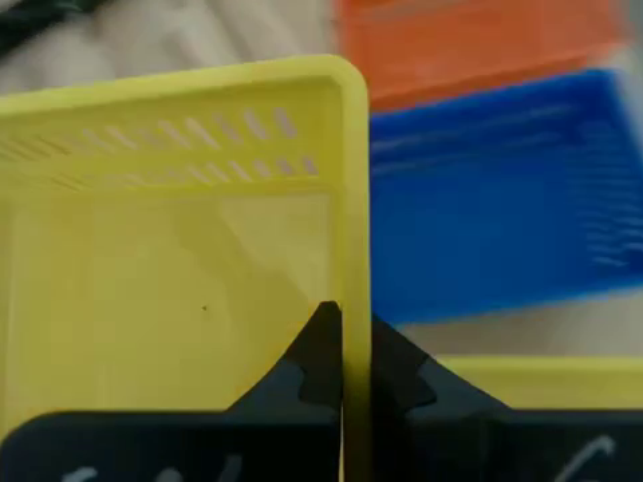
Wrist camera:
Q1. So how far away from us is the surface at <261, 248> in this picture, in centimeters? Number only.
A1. 15.0

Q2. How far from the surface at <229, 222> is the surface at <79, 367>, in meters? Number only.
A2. 0.076

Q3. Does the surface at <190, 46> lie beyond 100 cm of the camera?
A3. No

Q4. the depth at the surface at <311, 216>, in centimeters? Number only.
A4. 15.0

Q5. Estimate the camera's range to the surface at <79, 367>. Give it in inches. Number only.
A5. 6.0

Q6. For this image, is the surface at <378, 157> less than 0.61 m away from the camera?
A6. Yes

